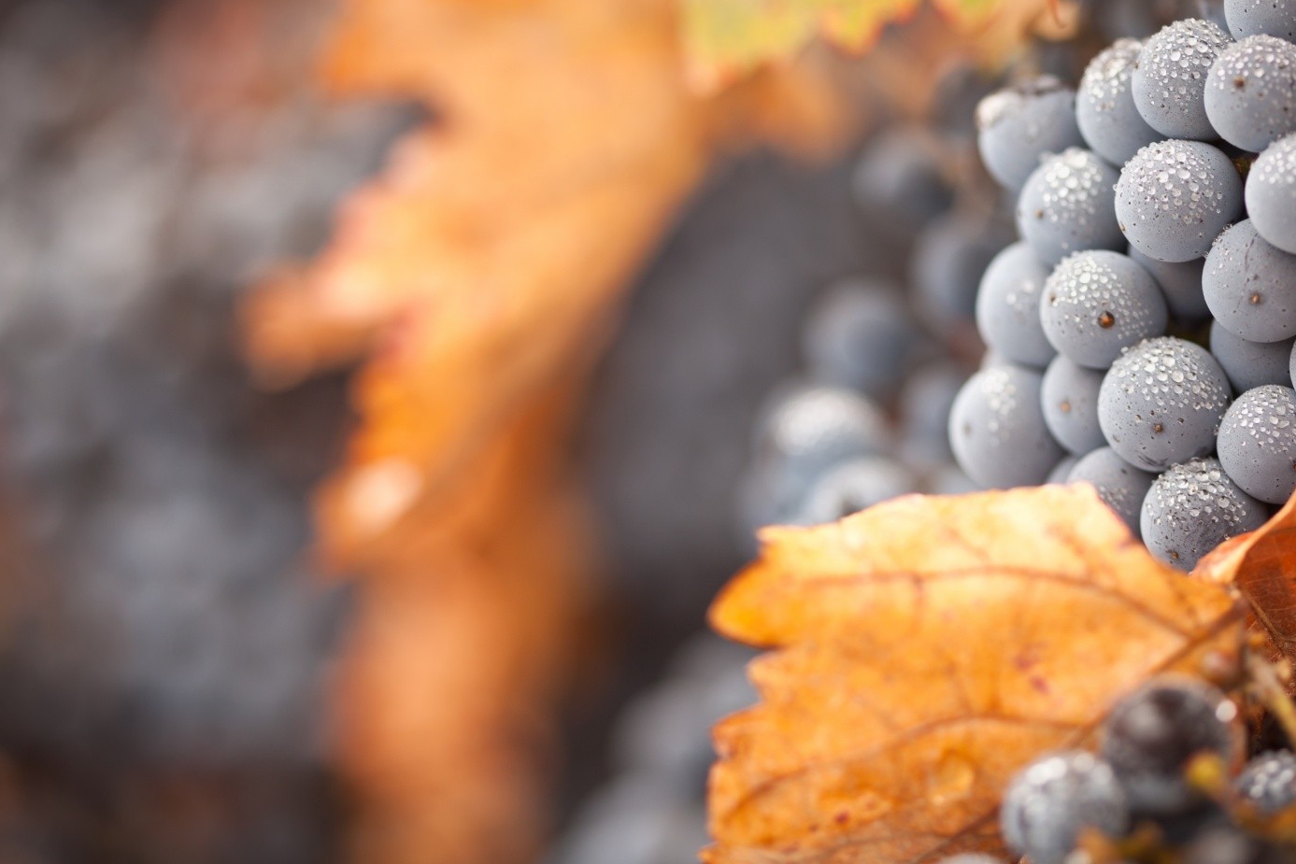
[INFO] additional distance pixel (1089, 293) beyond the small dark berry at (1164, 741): 1.3 inches
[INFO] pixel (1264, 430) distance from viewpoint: 6.6 inches
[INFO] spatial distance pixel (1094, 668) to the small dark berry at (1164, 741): 0.7 inches
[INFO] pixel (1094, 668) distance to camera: 6.4 inches
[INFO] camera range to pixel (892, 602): 6.5 inches
